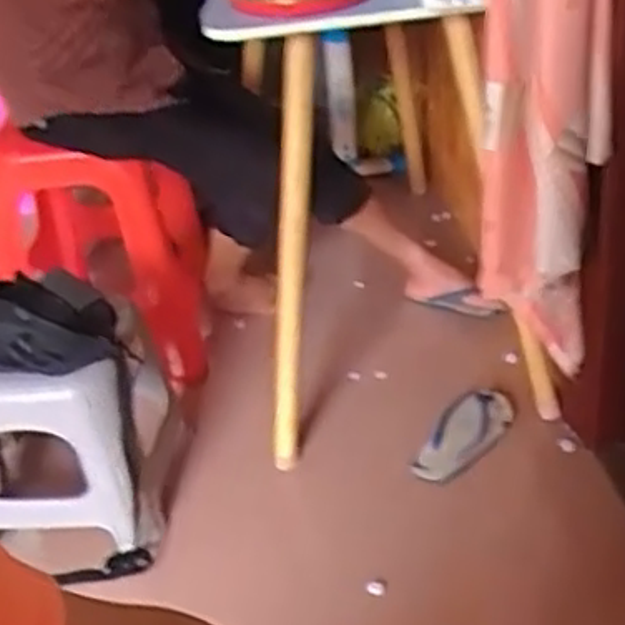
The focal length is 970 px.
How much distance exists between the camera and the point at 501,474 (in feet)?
5.99

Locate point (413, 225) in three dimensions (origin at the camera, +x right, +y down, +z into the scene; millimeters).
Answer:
(227, -197, 2178)

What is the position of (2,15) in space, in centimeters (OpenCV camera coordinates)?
(-46.1, -44.2, 146.0)

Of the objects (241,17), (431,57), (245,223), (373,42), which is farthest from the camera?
(373,42)

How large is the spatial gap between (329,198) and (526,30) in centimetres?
76.8

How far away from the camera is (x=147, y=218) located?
1668 mm

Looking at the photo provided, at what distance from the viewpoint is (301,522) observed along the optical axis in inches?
78.90

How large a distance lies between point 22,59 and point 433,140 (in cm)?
116.9

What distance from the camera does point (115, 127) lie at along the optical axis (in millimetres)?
1538

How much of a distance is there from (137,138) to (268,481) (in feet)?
2.58

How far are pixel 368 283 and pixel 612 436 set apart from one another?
0.60 m

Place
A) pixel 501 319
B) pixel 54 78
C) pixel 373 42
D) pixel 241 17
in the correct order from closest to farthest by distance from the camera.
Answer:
pixel 241 17, pixel 54 78, pixel 501 319, pixel 373 42

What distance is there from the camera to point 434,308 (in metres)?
1.94

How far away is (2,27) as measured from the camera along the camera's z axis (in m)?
1.47

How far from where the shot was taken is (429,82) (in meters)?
2.27

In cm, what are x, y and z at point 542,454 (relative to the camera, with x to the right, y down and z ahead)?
(42.0, 25.9, 175.7)

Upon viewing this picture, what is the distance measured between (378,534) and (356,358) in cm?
35.7

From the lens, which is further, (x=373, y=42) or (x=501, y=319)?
(x=373, y=42)

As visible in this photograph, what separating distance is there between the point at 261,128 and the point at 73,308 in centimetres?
53.9

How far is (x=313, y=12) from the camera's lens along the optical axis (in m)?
1.30

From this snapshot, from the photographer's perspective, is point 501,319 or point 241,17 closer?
point 241,17

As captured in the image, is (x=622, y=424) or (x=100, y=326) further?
(x=622, y=424)

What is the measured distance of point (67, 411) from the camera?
1.35 m
